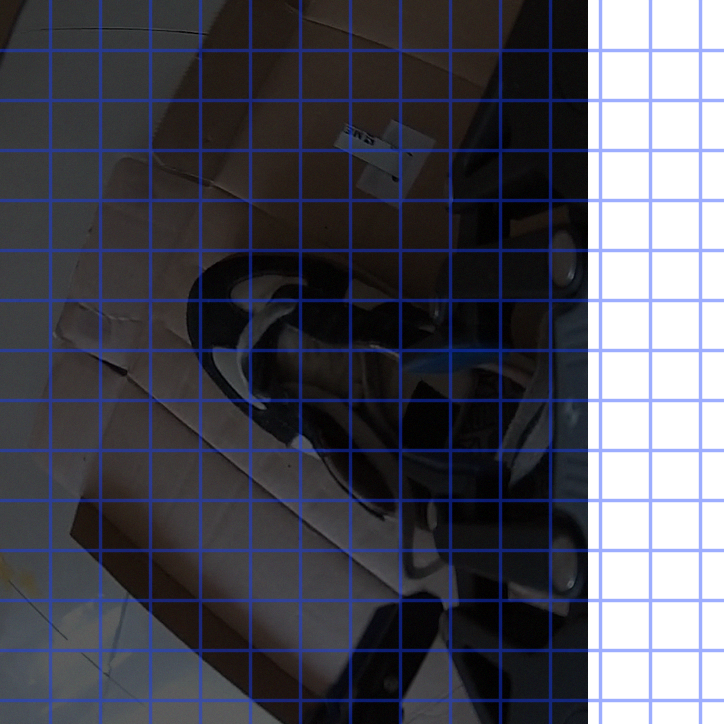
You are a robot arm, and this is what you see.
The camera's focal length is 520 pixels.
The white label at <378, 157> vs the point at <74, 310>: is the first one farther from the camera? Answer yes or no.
No
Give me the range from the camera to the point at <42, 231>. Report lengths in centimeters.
41.0 cm
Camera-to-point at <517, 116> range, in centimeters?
6.2 cm
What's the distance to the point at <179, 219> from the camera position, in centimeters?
33.4 cm
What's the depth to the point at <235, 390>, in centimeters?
27.4 cm
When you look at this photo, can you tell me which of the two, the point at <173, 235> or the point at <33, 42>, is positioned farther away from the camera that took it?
The point at <33, 42>
